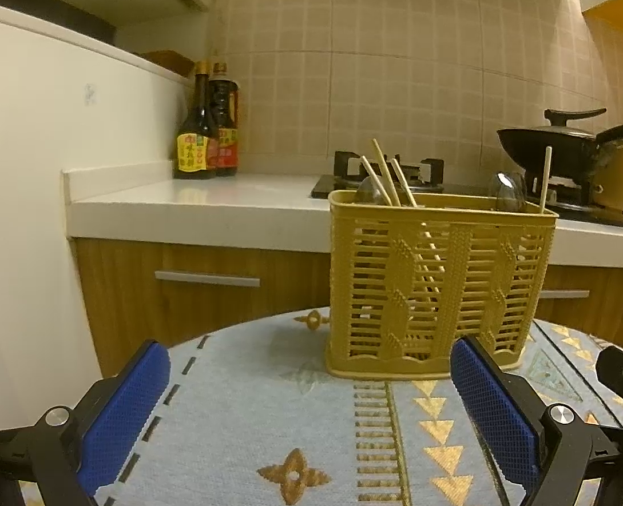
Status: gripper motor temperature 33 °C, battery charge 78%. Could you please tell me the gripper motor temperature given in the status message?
The gripper motor temperature is 33 °C.
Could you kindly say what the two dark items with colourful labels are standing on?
The two dark bottles are standing on the white counter.
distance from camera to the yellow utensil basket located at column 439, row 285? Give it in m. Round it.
0.24
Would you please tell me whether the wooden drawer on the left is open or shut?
Shut
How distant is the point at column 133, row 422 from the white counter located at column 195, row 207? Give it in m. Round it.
0.34
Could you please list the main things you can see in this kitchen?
Utensil basket, chopsticks, bottles, stove, wok, counter, drawers, tablecloth
